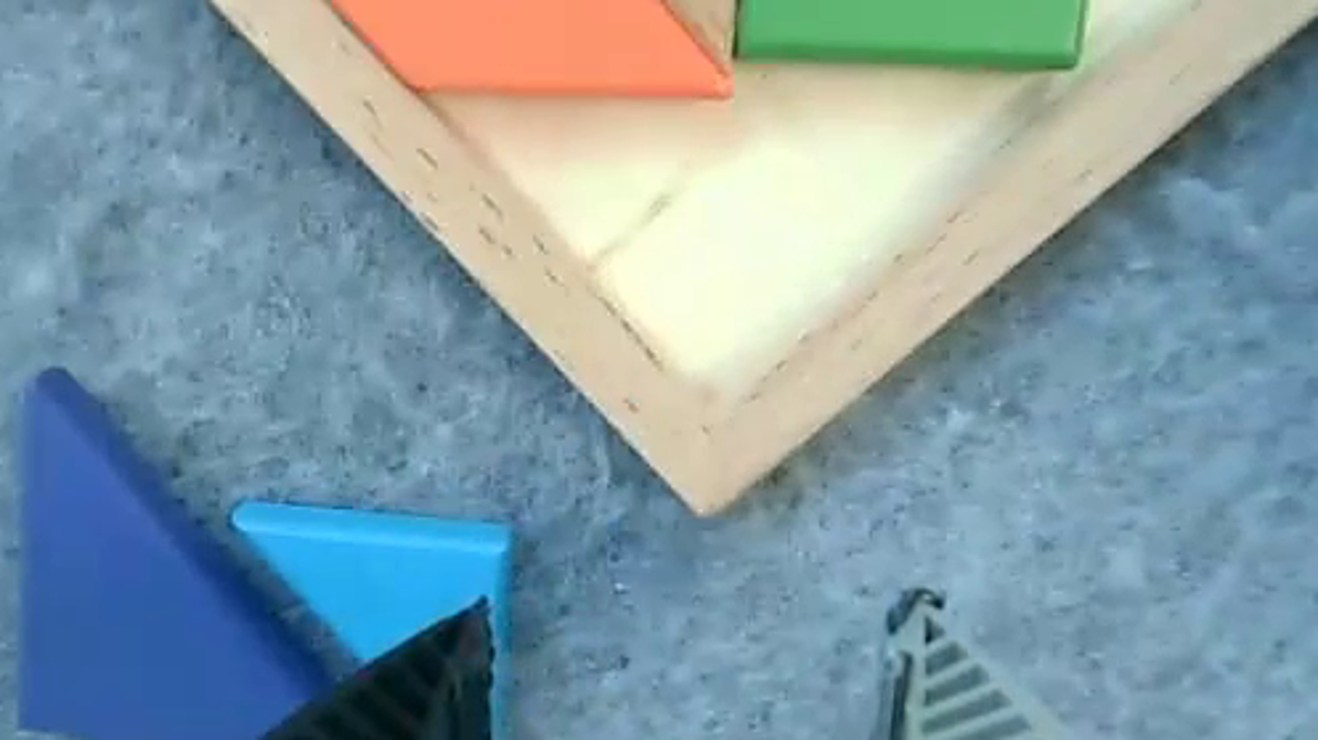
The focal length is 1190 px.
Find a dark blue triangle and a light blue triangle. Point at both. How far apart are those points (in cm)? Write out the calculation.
Dark blue triangle: at (118, 608), depth ≈ 14.8 cm
Light blue triangle: at (383, 566), depth ≈ 14.5 cm
Offset across the image ≈ 3.4 cm
Depth offset = 14.8 - 14.5 = 0.3 cm
Distance = sqrt(offset across the image^2 + depth offset^2) = sqrt(3.4^2 + 0.3^2) = 3.4 cm
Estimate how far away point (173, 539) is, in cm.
14.5
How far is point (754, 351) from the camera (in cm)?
14.1
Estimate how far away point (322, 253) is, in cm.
14.4
